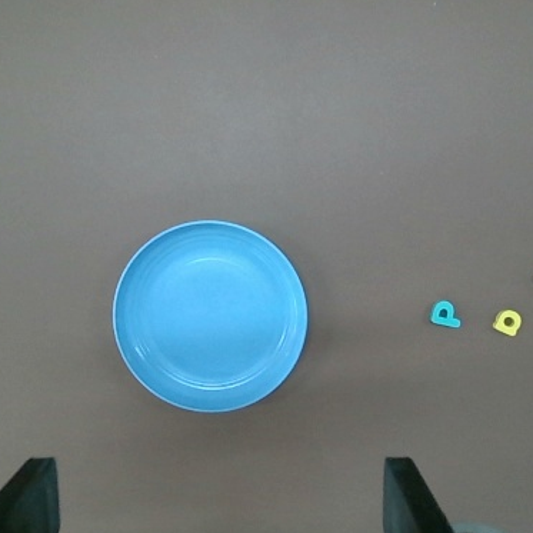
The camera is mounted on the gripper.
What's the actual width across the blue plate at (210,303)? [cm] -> 20 centimeters.
